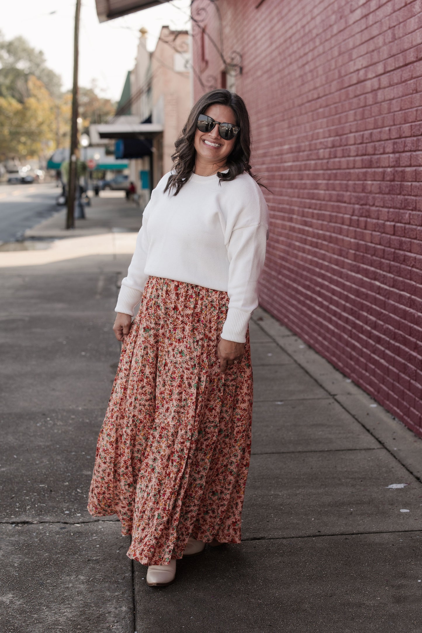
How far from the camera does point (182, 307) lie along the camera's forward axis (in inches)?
112

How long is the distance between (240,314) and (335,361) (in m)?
3.58

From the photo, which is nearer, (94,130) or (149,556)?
(149,556)

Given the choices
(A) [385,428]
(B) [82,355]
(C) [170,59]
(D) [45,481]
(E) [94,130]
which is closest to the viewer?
(D) [45,481]

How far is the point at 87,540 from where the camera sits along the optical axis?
334 centimetres

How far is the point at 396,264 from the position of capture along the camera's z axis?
4824 millimetres

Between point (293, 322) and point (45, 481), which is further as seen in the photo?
point (293, 322)

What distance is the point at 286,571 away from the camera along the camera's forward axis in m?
3.04

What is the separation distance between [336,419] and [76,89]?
1927 centimetres

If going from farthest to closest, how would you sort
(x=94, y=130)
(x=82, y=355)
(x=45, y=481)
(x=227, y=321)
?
(x=94, y=130), (x=82, y=355), (x=45, y=481), (x=227, y=321)

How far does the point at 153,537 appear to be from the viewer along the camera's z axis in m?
2.83

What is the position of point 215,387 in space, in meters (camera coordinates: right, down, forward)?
(0.02, 0.28, 2.88)

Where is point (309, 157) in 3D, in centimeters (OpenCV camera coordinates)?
(92, -150, 687)

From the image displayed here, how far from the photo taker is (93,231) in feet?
73.1

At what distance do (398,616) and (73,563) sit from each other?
1.35 metres

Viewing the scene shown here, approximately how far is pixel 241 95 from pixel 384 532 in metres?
8.08

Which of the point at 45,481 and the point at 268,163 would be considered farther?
the point at 268,163

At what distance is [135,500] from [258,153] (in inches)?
276

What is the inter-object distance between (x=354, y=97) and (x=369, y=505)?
3.23 metres

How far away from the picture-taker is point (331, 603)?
9.23 feet

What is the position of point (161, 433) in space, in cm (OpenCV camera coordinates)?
(-19, 46, 285)

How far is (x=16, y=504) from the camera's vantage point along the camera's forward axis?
371 centimetres

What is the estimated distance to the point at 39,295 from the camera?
1020 centimetres
